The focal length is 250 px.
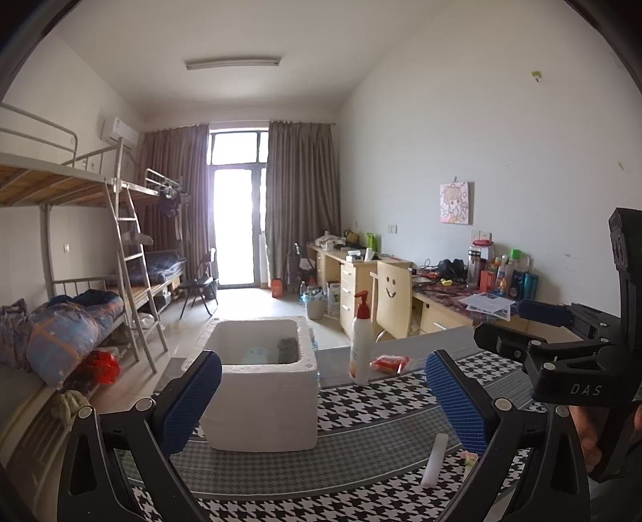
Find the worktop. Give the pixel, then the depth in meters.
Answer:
[361, 446], 0.319 meters

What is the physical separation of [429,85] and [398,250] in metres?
1.60

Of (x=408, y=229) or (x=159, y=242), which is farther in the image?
(x=159, y=242)

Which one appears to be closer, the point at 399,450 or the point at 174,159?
the point at 399,450

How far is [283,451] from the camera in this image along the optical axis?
305mm

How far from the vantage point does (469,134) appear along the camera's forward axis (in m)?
1.24

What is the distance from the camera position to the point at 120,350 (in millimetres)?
1532

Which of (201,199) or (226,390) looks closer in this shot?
(226,390)

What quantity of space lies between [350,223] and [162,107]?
359.2 centimetres

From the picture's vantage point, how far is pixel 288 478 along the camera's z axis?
10.11 inches

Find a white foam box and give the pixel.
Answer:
[263, 406]

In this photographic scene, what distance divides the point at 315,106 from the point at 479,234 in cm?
348.9

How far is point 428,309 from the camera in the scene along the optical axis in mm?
1103

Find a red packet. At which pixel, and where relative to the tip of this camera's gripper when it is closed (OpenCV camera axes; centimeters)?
[391,363], offset (15.5, 15.5, 39.0)

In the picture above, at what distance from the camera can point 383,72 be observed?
6.656 feet

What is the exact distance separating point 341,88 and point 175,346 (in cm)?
387.8

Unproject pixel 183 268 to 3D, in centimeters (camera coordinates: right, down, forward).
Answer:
(-207.1, -16.7, 324.7)

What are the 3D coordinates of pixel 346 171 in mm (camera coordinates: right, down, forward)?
(347, -1636, 3476)

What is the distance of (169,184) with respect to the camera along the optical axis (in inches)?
98.15

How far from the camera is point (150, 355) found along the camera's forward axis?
58.02 inches
